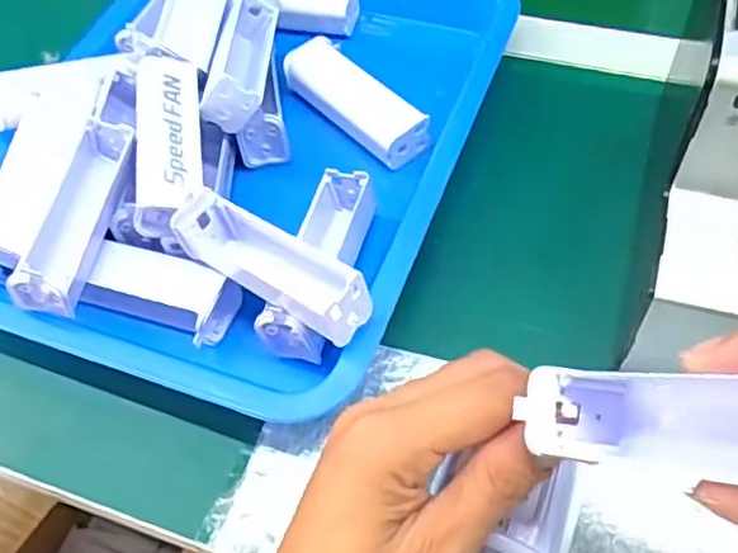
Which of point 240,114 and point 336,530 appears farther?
point 240,114

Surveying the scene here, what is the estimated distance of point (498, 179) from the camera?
17.10 inches

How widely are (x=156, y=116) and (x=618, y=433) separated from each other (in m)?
0.28

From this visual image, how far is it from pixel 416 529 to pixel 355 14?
1.265ft

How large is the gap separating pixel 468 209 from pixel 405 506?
9.01 inches

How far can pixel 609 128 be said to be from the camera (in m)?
0.43

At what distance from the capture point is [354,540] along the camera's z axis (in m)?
0.23

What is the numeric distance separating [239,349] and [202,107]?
0.441ft

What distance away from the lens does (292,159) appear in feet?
1.46

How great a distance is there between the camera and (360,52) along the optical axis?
0.50m

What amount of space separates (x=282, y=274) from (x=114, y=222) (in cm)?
10.9

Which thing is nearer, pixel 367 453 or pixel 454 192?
pixel 367 453

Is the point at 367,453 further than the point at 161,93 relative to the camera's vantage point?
No

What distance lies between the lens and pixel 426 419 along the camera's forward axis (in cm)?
23.4

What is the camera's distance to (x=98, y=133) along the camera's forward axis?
1.293ft

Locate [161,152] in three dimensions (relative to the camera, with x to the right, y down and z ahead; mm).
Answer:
(-107, -64, 375)

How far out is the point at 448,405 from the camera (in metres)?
0.23

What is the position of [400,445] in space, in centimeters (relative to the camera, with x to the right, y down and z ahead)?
(1.0, 5.4, 23.1)

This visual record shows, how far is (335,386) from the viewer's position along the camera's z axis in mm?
328

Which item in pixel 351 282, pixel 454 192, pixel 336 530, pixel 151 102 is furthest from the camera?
pixel 454 192

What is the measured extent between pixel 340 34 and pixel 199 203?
8.32 inches

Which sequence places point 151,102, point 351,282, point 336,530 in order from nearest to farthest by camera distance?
point 336,530 < point 351,282 < point 151,102

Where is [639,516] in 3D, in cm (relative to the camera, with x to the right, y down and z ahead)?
(11.7, 10.4, 31.5)
